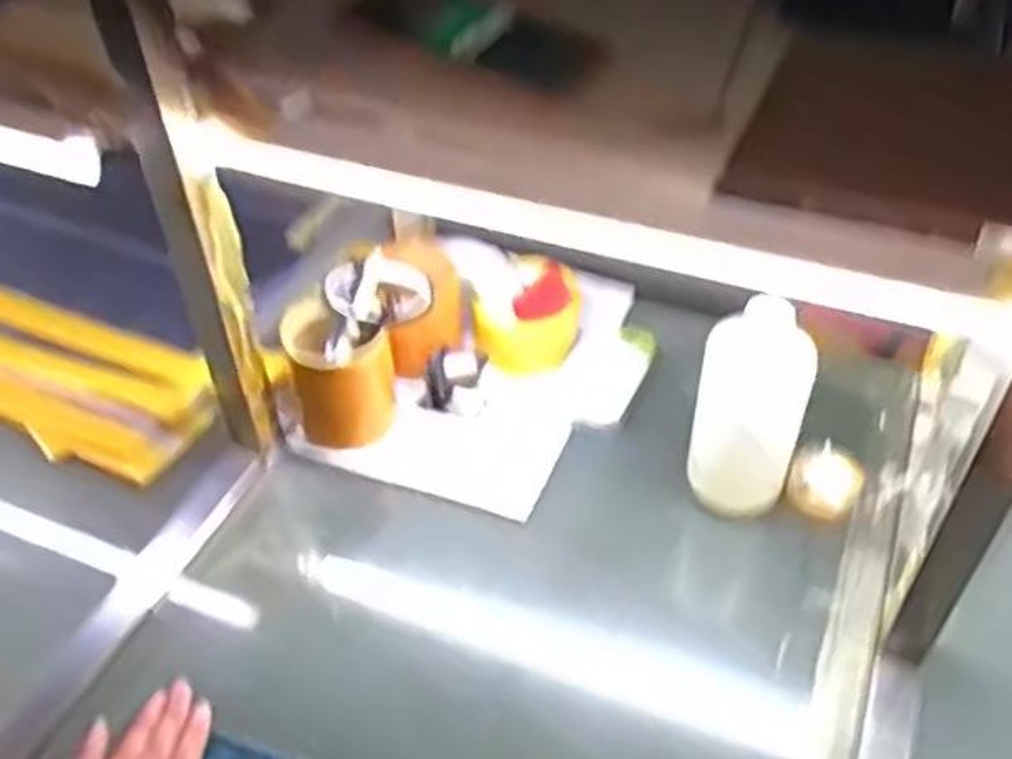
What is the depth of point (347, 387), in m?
0.72
